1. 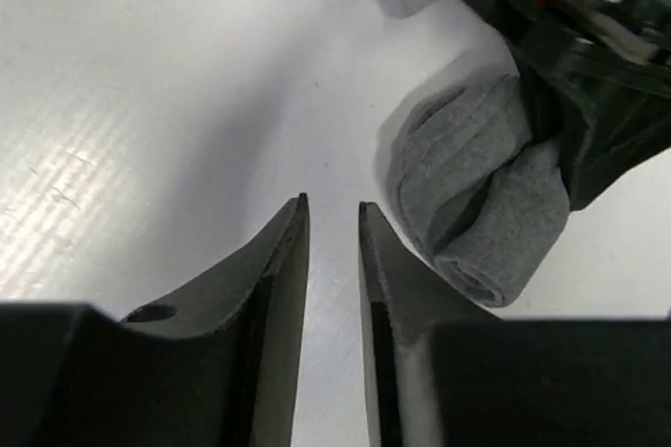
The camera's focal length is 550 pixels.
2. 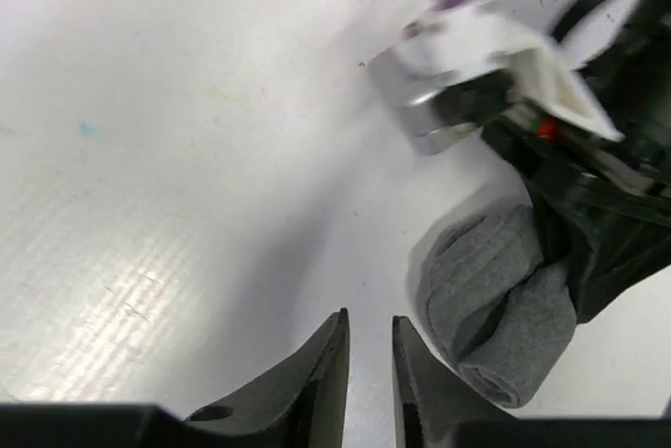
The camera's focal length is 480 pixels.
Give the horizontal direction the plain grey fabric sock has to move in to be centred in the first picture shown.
Left

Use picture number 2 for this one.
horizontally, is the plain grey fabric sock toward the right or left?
Right

